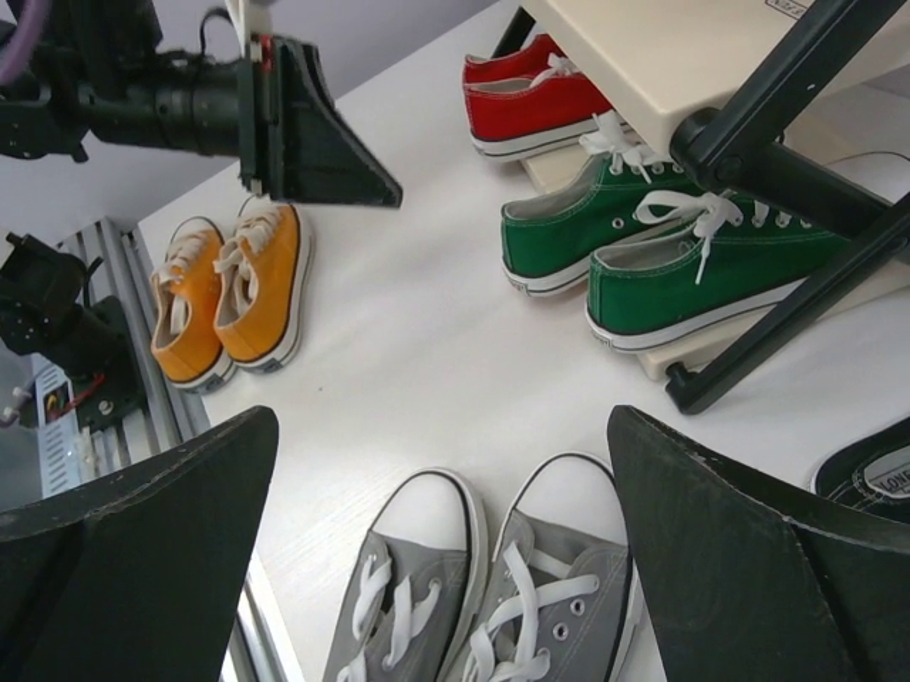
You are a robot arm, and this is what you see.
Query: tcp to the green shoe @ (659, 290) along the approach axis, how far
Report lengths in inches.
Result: 7.3 inches.
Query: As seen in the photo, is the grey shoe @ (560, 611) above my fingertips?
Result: No.
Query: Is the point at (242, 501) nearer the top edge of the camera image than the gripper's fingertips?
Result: No.
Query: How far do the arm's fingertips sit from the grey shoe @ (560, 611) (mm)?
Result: 197 millimeters.
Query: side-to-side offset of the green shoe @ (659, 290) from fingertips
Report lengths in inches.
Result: Right by 5.5 inches.
